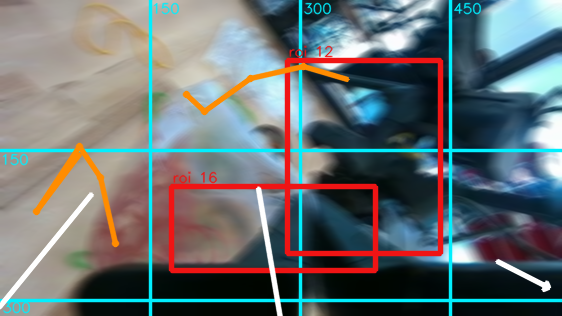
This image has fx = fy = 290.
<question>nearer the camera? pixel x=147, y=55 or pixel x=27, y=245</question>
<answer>pixel x=27, y=245</answer>
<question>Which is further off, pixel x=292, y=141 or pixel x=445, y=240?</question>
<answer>pixel x=445, y=240</answer>
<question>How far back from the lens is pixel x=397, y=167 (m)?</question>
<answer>0.269 meters</answer>
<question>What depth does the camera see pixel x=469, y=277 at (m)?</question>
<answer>0.034 meters</answer>
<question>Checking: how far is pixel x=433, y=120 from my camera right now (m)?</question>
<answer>0.277 meters</answer>
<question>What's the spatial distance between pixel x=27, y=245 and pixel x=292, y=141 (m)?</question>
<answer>0.405 meters</answer>
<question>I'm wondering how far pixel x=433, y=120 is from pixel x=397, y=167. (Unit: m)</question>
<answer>0.061 meters</answer>
